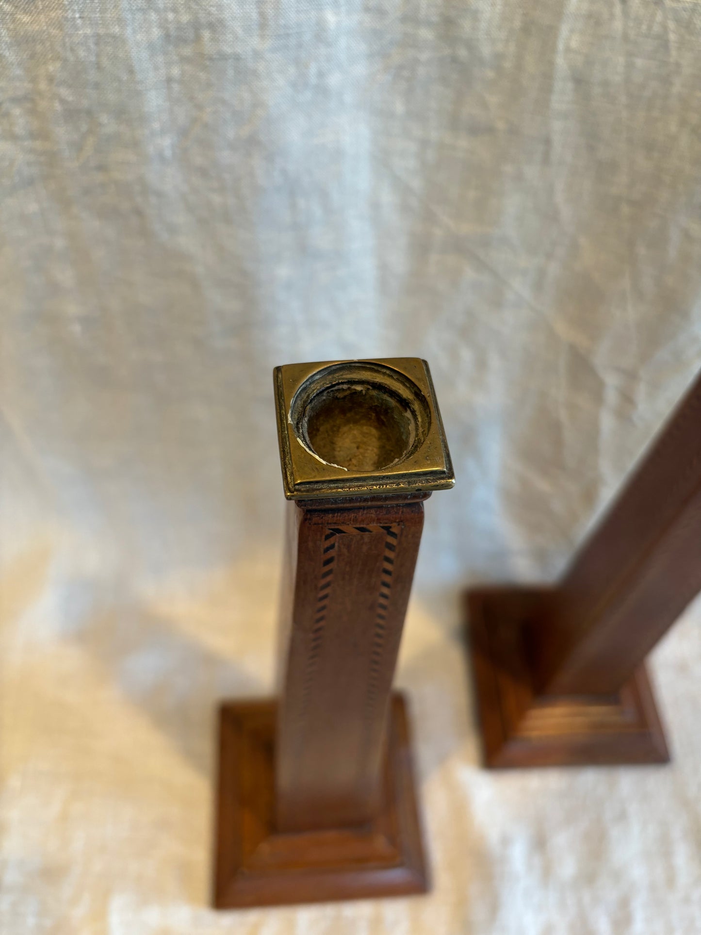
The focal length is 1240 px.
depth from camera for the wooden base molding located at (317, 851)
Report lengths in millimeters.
573 millimeters
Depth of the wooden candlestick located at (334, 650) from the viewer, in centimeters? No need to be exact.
45 centimeters
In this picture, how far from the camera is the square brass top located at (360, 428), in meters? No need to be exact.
0.41 meters
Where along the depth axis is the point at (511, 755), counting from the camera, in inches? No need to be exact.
24 inches
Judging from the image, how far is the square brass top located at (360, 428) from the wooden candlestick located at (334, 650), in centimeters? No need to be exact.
9 centimeters
